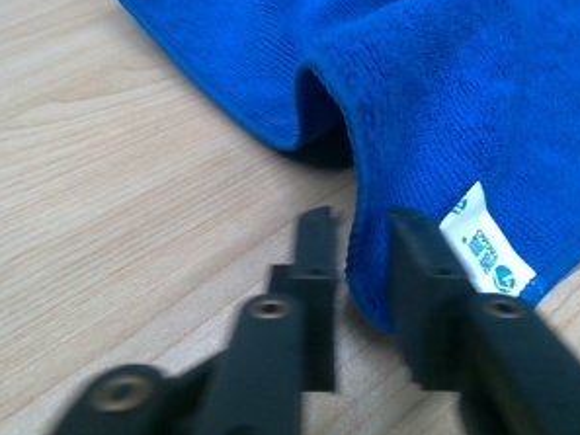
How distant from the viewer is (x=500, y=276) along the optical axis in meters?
0.102

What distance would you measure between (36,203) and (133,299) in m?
0.053

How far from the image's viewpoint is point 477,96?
12.9 centimetres

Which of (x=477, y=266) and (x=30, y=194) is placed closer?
(x=477, y=266)

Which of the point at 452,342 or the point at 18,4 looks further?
the point at 18,4

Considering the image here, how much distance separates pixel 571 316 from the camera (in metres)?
0.116

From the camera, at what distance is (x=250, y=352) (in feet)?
0.202

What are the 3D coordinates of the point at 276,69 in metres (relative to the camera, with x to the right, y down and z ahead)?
(-0.005, -0.059, 0.168)

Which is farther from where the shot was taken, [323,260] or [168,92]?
[168,92]

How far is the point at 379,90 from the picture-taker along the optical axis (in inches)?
4.07

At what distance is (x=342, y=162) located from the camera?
0.488ft

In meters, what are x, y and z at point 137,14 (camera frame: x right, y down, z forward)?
(-0.065, -0.087, 0.185)

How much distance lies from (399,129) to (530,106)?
69 millimetres

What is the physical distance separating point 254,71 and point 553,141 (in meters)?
0.112

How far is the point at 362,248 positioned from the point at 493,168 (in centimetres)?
5.2

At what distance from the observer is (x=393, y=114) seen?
0.353 feet

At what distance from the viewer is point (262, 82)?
0.165m

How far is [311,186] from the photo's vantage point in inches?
5.68

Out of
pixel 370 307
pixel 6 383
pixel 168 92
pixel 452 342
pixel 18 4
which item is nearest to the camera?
pixel 452 342

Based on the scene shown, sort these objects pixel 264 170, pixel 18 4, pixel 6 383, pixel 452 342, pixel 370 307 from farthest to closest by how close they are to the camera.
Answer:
pixel 18 4, pixel 264 170, pixel 6 383, pixel 370 307, pixel 452 342

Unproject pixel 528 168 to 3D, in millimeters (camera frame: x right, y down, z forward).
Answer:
(75, -15, 128)

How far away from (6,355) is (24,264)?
0.028 m

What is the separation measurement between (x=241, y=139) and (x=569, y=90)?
124mm
